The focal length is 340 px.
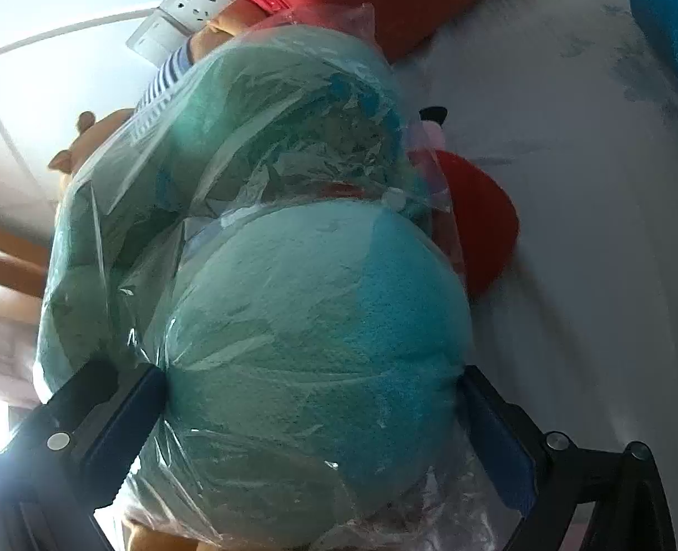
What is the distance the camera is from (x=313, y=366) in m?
0.087

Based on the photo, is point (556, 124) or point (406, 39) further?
point (406, 39)

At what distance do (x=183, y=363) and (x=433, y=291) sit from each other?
0.079 meters

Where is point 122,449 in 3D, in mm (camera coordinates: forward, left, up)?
(69, 56, -47)

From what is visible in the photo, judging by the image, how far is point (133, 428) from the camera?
76 millimetres

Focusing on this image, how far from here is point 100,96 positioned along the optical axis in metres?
0.411

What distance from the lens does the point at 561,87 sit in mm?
190

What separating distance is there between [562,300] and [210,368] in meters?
0.184

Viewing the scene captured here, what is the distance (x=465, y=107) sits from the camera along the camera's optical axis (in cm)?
23.1

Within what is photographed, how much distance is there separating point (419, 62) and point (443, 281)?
257 millimetres

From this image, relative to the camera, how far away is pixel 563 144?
0.185 meters

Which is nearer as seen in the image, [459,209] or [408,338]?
[408,338]

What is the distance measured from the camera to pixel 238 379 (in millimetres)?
89

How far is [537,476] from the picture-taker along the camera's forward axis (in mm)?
59

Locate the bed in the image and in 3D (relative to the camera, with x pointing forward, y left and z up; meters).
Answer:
(594,222), at (0.165, -0.158, 0.031)

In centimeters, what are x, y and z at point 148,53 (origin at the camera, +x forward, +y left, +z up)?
(36.6, 27.2, 32.7)

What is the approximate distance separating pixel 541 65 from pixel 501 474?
282 millimetres

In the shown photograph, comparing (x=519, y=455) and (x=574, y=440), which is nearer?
(x=519, y=455)
